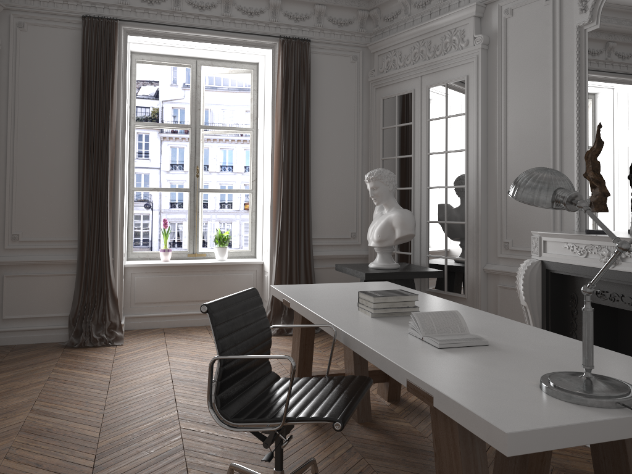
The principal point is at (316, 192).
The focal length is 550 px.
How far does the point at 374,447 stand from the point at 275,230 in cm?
305

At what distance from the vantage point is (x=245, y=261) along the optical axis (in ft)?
20.0

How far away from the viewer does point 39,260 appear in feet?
16.8

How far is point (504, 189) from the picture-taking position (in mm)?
4677

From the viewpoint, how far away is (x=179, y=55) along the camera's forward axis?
625cm

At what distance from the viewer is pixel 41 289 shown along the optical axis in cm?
516

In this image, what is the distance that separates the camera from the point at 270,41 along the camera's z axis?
5850 millimetres

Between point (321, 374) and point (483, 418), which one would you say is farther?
point (321, 374)

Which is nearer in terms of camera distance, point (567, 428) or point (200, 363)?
point (567, 428)

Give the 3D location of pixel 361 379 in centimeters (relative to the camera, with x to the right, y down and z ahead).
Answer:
(20, 81, 236)

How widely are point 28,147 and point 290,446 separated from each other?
3846 mm

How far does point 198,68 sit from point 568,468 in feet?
17.2

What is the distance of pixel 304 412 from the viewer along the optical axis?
2.00m

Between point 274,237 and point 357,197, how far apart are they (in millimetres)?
1069

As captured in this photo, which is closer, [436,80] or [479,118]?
[479,118]

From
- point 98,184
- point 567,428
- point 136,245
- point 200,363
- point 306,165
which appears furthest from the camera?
point 136,245

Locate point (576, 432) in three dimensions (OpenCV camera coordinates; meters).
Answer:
(0.67, 0.62, 1.40)

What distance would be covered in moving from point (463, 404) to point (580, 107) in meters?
3.18

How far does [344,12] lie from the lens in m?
6.13

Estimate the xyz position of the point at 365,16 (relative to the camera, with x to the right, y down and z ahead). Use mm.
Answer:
(560, -1987, 6147)

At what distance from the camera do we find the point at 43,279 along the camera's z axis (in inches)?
203

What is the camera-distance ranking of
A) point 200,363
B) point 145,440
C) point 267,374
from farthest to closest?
point 200,363, point 145,440, point 267,374

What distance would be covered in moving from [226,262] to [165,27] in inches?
100
